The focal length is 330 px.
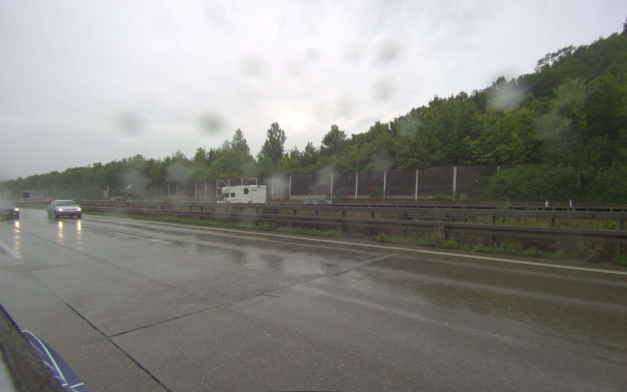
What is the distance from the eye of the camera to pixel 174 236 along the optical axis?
1279 cm

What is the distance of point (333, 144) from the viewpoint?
5742 cm

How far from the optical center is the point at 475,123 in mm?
33946

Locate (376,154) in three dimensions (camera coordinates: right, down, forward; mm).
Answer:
(8311, -4875, 40169)

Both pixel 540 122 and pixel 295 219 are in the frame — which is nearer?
pixel 295 219

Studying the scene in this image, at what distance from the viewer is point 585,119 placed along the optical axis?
96.2ft

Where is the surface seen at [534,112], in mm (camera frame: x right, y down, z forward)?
(22722, -8019, 32814)

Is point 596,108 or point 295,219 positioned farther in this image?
point 596,108

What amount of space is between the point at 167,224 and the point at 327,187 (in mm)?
28159

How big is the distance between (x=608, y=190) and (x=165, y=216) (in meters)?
34.2

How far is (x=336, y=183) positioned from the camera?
4360 centimetres

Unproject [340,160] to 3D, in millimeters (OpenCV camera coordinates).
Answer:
(4224, -4448, 43008)

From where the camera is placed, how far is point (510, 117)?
32.6m

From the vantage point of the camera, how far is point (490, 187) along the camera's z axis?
31.6 meters

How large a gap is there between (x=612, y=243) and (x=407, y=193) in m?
30.3

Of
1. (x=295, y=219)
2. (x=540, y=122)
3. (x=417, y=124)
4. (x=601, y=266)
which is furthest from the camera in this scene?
(x=417, y=124)

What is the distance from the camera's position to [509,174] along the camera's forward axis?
99.4ft

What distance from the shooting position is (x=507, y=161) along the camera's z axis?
118 feet

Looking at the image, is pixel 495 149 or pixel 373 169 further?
pixel 373 169

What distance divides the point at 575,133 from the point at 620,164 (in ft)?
17.2

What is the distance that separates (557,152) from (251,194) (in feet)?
96.7

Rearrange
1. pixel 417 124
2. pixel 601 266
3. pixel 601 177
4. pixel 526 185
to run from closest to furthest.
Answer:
pixel 601 266 → pixel 601 177 → pixel 526 185 → pixel 417 124

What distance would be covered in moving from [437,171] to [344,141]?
61.3 feet
